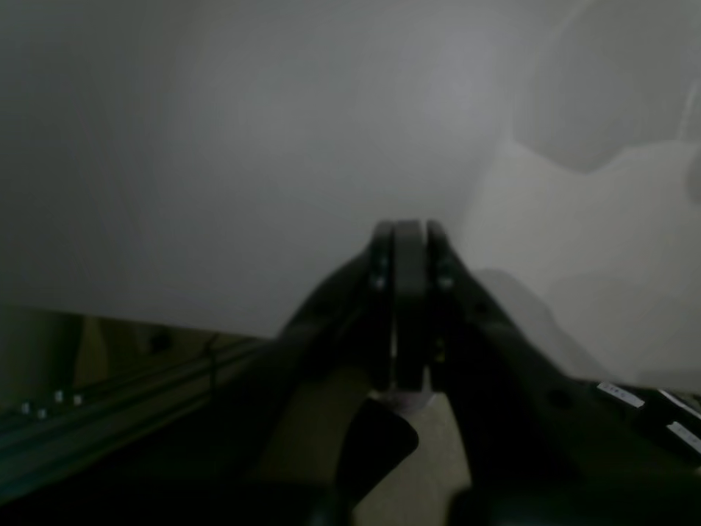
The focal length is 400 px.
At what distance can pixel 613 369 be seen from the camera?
12.2cm

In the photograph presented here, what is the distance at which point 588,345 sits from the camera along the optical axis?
0.125 meters

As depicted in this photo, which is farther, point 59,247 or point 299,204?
point 59,247

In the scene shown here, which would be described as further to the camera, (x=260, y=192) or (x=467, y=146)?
(x=260, y=192)

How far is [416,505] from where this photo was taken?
98.4cm

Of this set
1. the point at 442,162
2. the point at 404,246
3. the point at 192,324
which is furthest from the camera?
the point at 192,324

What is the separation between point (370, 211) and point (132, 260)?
0.163 meters

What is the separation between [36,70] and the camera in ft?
0.953

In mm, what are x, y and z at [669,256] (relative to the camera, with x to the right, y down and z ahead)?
(97, -2, 110)

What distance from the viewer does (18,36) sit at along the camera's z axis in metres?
0.299

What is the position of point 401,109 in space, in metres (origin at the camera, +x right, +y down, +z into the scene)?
(0.020, -0.058, 0.151)

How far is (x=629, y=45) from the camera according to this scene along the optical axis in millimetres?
110

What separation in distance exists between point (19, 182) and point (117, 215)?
114 millimetres

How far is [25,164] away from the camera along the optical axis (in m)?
0.308

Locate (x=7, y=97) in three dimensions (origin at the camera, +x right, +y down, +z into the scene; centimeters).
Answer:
(-23.8, -11.6, 31.3)

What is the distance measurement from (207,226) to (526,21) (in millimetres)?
168

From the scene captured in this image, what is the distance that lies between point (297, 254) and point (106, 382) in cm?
38.6

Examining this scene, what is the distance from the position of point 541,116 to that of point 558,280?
5.5cm

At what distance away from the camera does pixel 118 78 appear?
244 millimetres

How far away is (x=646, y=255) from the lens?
0.113 meters

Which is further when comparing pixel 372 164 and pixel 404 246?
pixel 372 164

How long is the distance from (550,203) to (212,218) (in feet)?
0.526

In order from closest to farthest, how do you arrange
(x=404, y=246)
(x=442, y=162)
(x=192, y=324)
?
1. (x=404, y=246)
2. (x=442, y=162)
3. (x=192, y=324)
